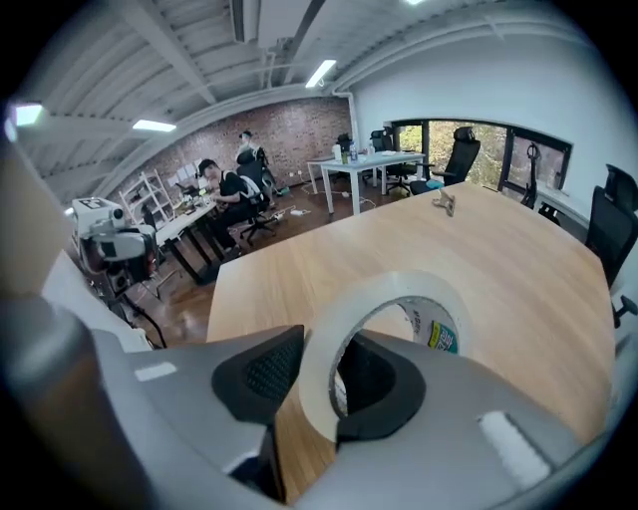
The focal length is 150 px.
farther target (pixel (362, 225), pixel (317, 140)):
pixel (317, 140)
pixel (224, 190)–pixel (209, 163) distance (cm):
35.7
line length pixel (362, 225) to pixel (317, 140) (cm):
431.8
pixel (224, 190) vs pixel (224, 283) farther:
pixel (224, 190)
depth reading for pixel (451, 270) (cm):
23.3
